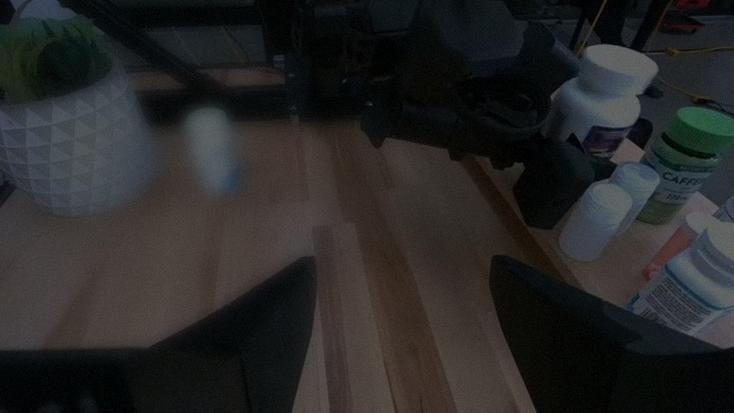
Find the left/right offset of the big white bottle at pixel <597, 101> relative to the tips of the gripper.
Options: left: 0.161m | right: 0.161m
right: 0.161m
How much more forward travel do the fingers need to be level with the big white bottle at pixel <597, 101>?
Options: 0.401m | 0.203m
0.203m
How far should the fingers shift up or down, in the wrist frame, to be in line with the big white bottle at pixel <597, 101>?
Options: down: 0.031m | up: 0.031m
up: 0.031m
